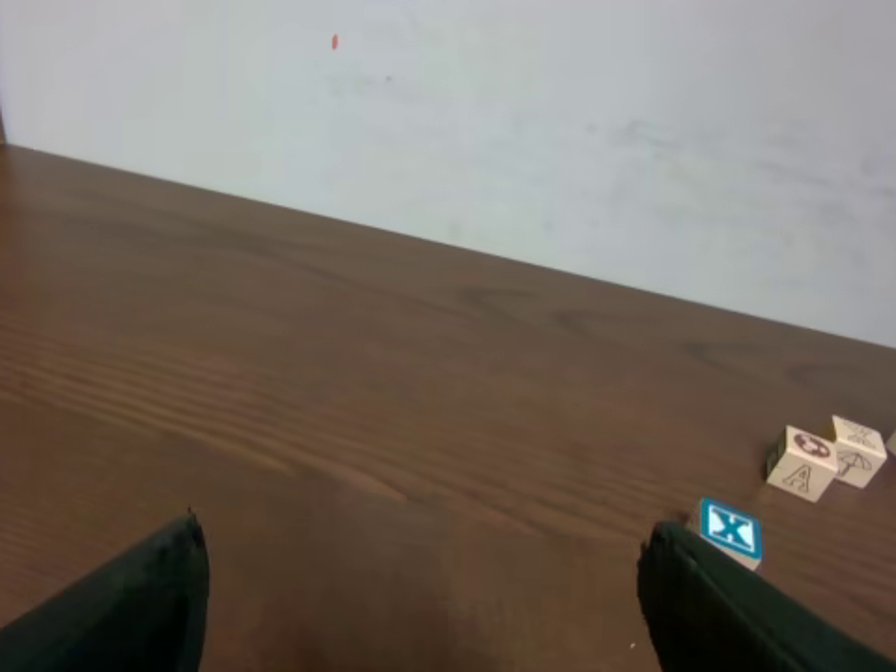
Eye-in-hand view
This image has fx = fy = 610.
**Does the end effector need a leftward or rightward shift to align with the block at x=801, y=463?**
Right

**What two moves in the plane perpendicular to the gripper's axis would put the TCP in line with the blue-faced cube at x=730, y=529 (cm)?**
Right by 15.3 centimetres, down by 14.7 centimetres

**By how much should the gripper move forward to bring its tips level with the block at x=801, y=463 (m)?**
0.227 metres

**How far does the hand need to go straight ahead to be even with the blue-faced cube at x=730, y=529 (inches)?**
6.2 inches

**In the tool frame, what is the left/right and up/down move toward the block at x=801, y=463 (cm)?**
Right by 23.1 centimetres, down by 16.0 centimetres

